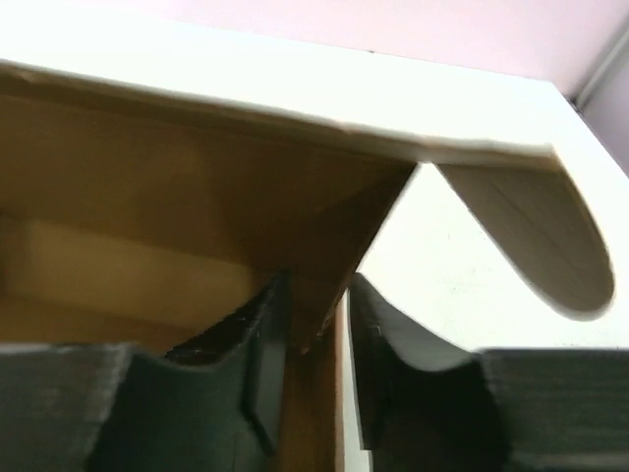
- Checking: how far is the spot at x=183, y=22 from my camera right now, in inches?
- 24.5 inches or so.
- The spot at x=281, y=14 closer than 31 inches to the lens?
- Yes
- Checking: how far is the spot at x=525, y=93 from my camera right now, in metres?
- Looks like 0.651 metres.
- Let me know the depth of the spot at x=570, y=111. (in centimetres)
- Roughly 63.2 centimetres from the viewpoint.
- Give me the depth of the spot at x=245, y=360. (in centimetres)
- 7.0 centimetres from the camera.
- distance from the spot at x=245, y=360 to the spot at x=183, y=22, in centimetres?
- ~69.9 centimetres
